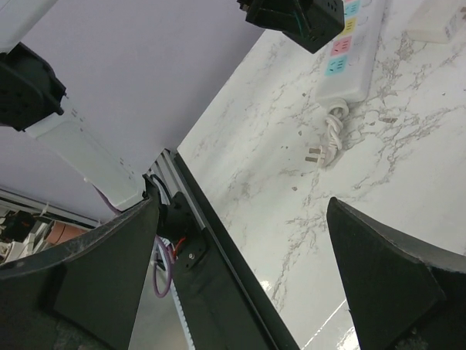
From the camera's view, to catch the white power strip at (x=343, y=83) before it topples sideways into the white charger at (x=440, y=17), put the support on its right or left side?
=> right
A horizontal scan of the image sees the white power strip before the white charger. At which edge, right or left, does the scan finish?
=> right
